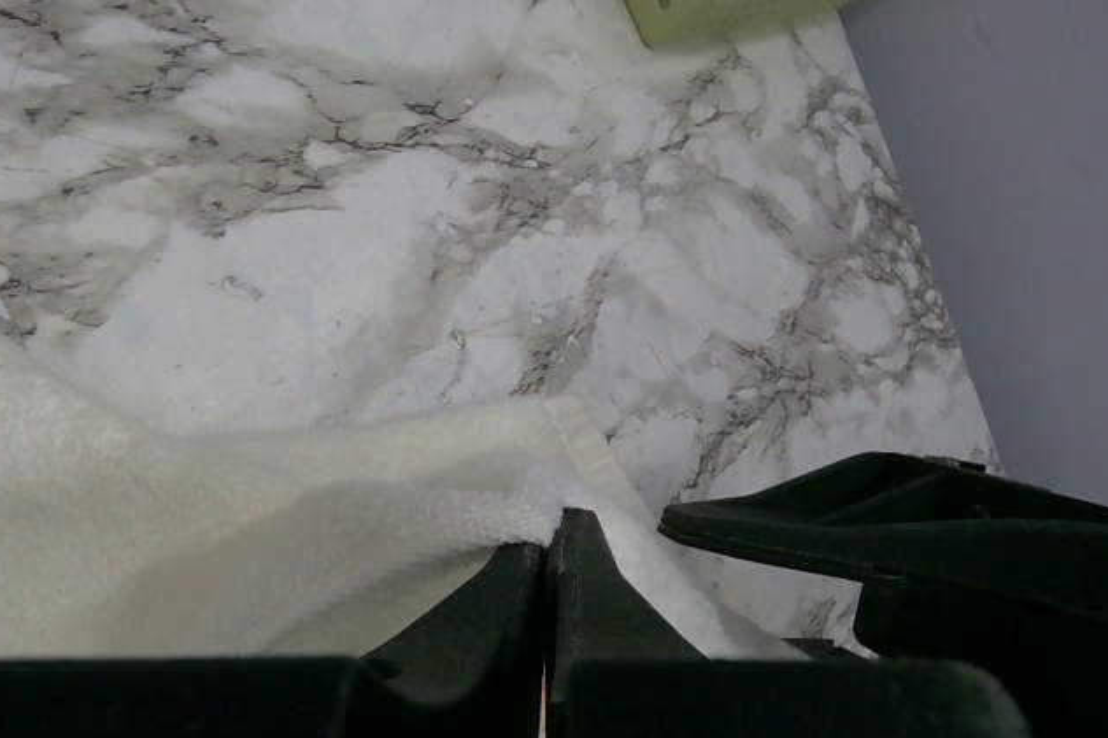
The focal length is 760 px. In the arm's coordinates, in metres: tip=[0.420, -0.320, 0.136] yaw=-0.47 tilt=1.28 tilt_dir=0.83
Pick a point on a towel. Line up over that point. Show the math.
Towel: pixel (60, 533)
Spot straight below the gripper: (310, 576)
Error right in the image ≈ -0.067 m
Error up in the image ≈ 0.004 m
Image right, in the arm's axes = (cos(yaw), sin(yaw)) = (cos(-0.47), sin(-0.47)) = (0.892, -0.453)
Image up, in the arm's axes = (-sin(yaw), cos(yaw)) = (0.453, 0.892)
Move = error right × image right + error up × image up = -0.067 × (0.892, -0.453) + 0.004 × (0.453, 0.892) = (-0.058, 0.034) m
Goal = tip + move = (0.420, -0.320) + (-0.058, 0.034) = (0.362, -0.286) m
Distance to move = √((-0.058)² + 0.034²) = 0.067 m
Lined up before the move (within 0.02 m)? 0.067 ≥ 0.02, so no
